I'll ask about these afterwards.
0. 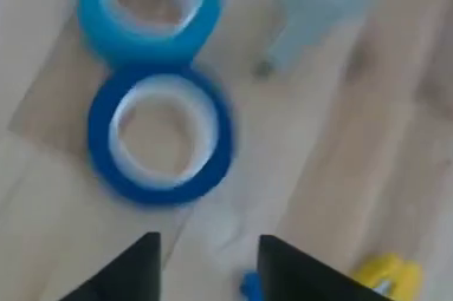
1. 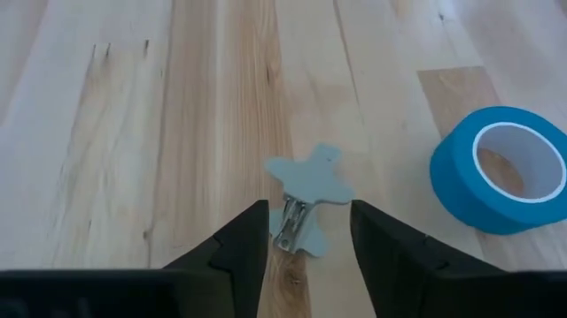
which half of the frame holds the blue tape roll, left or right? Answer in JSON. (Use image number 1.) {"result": "right"}
